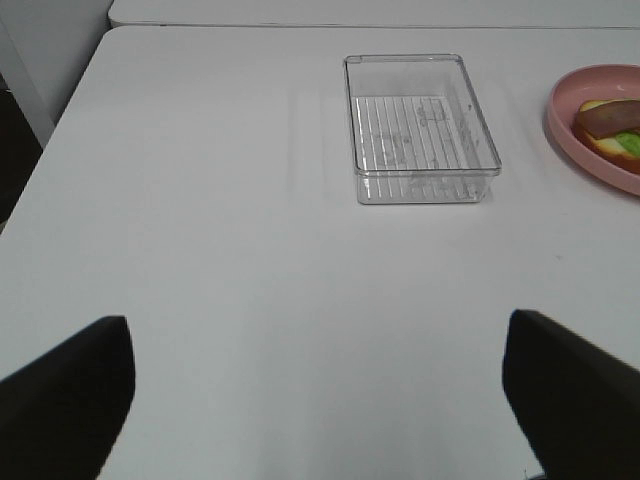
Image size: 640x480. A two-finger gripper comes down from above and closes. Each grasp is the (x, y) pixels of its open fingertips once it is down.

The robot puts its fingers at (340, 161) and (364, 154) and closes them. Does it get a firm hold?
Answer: Yes

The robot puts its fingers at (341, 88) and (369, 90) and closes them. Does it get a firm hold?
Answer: No

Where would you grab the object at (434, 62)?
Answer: [[329, 133], [370, 135]]

